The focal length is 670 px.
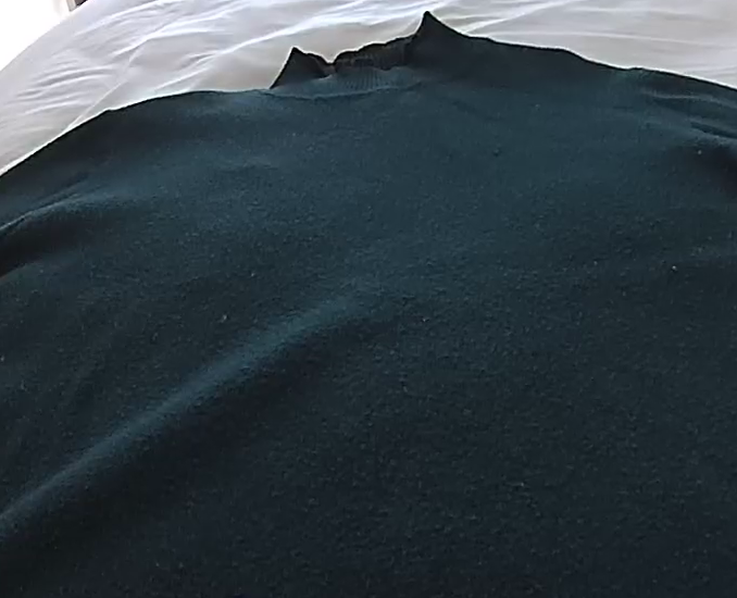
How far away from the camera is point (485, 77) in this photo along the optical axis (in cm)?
47.6

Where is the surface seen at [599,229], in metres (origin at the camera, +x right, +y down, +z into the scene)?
(0.110, -0.035, 0.309)

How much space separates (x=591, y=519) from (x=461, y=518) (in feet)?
0.140

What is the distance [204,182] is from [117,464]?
0.704ft

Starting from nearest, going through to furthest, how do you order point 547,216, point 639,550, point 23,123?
point 639,550 < point 547,216 < point 23,123

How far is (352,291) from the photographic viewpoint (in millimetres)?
301

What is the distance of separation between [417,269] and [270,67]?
38.7cm

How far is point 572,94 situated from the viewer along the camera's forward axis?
43.9 cm

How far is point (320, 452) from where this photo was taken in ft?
0.774

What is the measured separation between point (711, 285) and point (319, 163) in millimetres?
244

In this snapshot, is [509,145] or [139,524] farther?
[509,145]

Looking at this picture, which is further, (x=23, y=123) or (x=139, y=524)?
(x=23, y=123)

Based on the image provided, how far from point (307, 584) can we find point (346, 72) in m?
0.425

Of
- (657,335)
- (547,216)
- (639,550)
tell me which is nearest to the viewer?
(639,550)

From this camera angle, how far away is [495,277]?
0.293 meters

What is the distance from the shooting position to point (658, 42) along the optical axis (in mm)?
559

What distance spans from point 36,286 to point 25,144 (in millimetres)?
325

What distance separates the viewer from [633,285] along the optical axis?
27.5cm

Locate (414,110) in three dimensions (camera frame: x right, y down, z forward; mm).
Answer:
(27, -130, 448)

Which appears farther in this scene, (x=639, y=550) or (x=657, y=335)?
(x=657, y=335)

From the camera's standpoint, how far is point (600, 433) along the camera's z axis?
8.72 inches

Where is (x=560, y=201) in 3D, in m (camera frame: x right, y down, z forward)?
(0.097, -0.052, 0.333)

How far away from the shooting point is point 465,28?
0.621 metres
